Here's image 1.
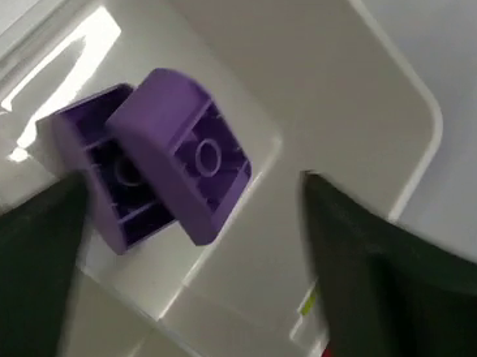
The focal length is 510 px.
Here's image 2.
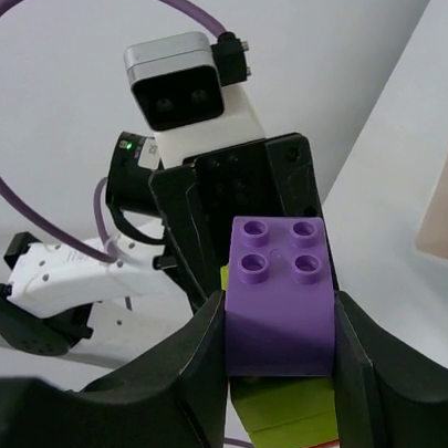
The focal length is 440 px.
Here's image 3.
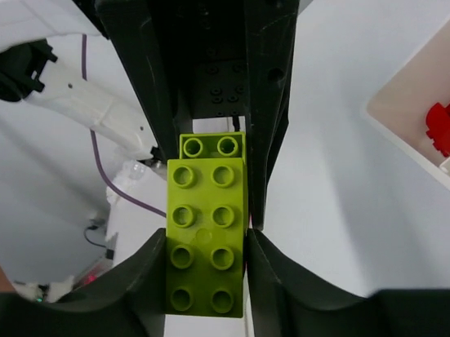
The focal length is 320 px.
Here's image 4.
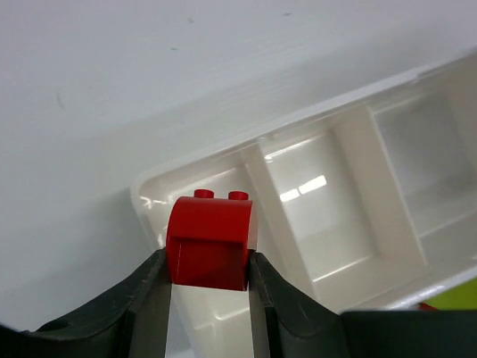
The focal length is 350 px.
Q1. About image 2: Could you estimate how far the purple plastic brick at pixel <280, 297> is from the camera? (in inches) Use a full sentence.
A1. In camera coordinates, the purple plastic brick at pixel <280, 297> has a depth of 4.8 in.

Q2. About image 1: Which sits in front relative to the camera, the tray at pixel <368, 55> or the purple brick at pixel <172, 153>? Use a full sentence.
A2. Weighing the tray at pixel <368, 55> against the purple brick at pixel <172, 153> for camera distance, the nearer is the purple brick.

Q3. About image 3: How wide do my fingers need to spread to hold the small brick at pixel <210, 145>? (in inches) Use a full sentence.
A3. The small brick at pixel <210, 145> measures 1.3 in across.

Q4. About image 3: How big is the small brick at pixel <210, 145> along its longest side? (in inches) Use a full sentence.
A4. At its longest, the small brick at pixel <210, 145> measures roughly 3.0 in.

